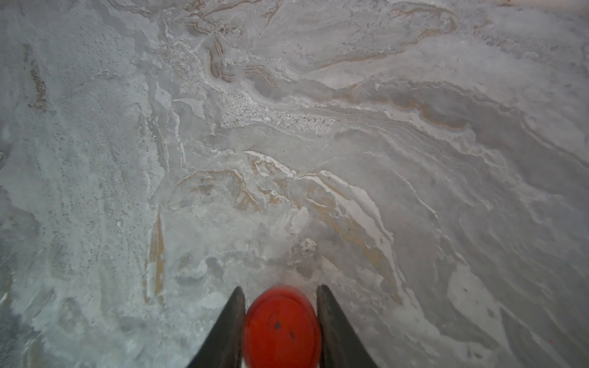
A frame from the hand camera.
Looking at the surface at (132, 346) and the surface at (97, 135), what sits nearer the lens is the surface at (132, 346).
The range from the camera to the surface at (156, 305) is 13 cm.
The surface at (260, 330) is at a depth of 7 cm.
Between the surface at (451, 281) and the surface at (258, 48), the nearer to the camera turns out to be the surface at (451, 281).
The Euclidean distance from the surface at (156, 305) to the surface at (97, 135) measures 15 cm.
